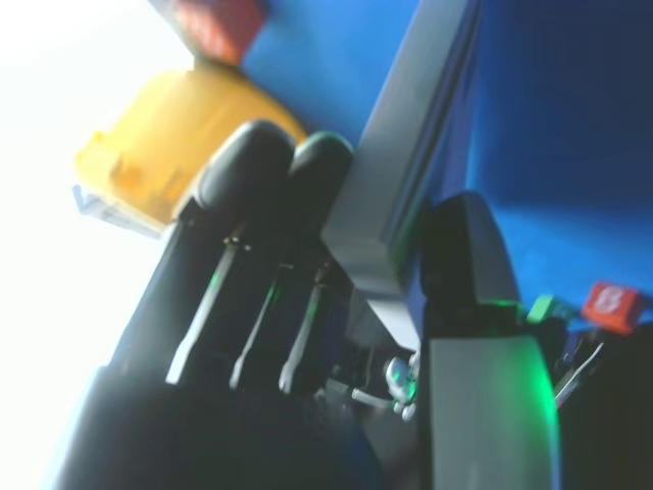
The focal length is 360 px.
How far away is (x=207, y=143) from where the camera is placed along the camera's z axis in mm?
214

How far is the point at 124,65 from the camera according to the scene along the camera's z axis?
0.223 metres

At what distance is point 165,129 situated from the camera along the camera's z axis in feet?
0.666

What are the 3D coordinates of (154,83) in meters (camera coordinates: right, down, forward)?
(-0.109, -0.117, 0.206)

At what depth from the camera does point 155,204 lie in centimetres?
19.7

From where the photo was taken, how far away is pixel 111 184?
187 millimetres

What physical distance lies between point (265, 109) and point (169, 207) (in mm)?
94

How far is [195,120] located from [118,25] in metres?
0.075

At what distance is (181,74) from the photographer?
0.211 metres

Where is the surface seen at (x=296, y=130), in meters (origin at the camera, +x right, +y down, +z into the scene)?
(-0.028, -0.106, 0.255)

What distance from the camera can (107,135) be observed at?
0.625ft

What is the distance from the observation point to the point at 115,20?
20.4cm

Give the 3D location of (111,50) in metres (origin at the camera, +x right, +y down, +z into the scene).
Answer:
(-0.142, -0.144, 0.215)

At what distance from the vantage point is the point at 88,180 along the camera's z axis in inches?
7.29
